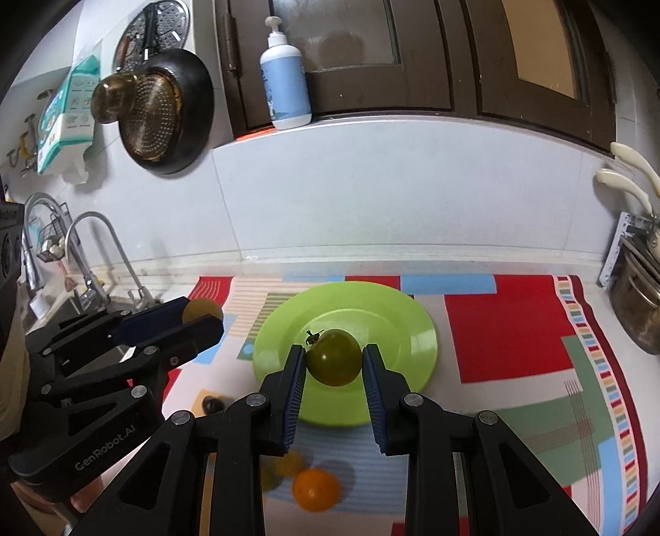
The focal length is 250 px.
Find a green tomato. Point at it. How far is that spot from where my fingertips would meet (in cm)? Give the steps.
Where the fingertips would meet: at (335, 353), depth ≈ 12.9 cm
Green tomato: at (334, 358), depth ≈ 11.6 cm
Forward = object depth - fingertip depth = 11.6 - 12.9 = -1.3 cm
Right of the fingertips ≈ -0.1 cm
Down from the fingertips ≈ -0.2 cm
Distance = √(forward² + right² + down²) = √((-1.3)² + (-0.1)² + (-0.2)²) = 1.3 cm
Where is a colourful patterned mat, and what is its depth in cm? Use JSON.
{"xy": [512, 330], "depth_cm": 27.7}
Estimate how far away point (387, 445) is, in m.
0.063
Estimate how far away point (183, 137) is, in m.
0.278
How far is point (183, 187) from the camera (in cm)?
36.7
